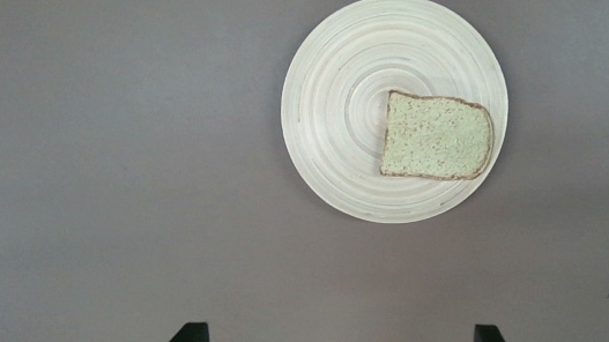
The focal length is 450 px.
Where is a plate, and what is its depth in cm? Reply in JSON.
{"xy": [339, 119], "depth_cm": 63.3}
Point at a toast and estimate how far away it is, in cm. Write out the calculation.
Pixel: (437, 136)
Edge pixels: (385, 133), (492, 144)
Apparent size = √((492 - 385)² + (144 - 133)²) = 108 px
Actual size ≈ 14.4 cm
Distance from the camera = focal length × actual size / apparent size = 450 × 14.4 / 108 = 60.0 cm
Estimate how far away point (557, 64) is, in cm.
61.8
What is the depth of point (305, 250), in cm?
68.2
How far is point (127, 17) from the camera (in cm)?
62.9
